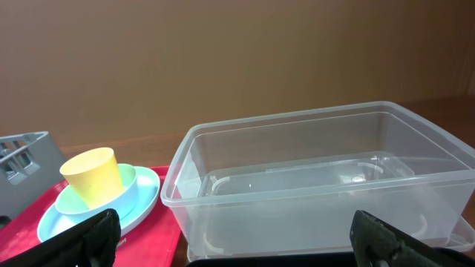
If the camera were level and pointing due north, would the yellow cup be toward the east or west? west
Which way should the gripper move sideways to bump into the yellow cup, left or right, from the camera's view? left
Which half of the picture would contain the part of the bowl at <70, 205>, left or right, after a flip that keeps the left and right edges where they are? left
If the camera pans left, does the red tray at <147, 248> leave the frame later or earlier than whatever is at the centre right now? later
